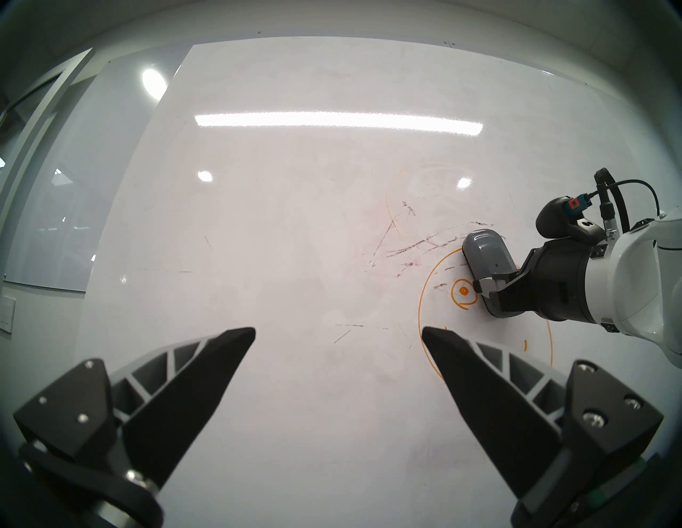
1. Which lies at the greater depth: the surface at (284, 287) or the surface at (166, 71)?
the surface at (166, 71)
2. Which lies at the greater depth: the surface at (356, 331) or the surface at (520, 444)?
the surface at (356, 331)
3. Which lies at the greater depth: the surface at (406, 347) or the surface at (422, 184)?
the surface at (422, 184)
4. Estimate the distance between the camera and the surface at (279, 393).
about 310 mm
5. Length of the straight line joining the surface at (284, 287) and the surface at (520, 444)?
about 324 mm
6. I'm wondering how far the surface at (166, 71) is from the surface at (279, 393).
about 760 mm
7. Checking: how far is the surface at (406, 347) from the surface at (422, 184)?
about 260 mm
